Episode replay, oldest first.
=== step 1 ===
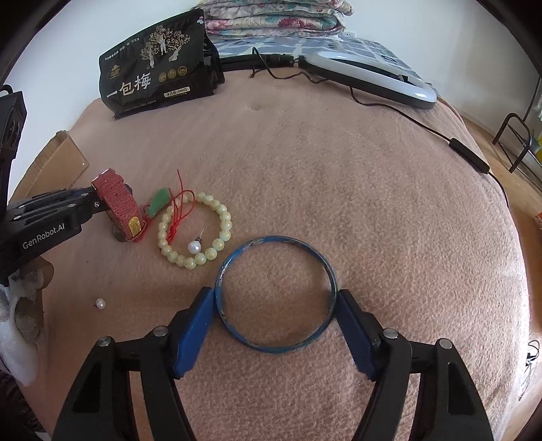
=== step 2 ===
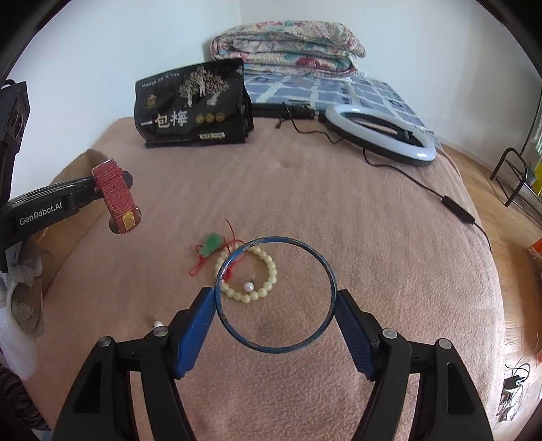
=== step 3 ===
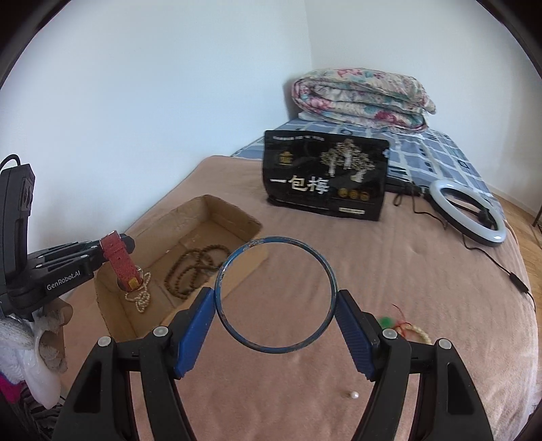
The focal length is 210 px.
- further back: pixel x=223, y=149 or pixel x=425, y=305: pixel x=223, y=149
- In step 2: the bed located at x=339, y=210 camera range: 24 centimetres
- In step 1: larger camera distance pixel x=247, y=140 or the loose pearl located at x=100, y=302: pixel x=247, y=140
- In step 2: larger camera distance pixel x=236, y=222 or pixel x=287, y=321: pixel x=236, y=222
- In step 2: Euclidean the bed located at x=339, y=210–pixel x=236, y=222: 12 centimetres
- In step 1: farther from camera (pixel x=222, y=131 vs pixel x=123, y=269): pixel x=222, y=131
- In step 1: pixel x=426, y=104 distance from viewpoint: 21 centimetres
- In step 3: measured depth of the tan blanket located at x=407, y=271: 28 centimetres
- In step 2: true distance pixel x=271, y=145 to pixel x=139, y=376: 36 centimetres
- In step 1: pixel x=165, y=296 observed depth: 12 centimetres
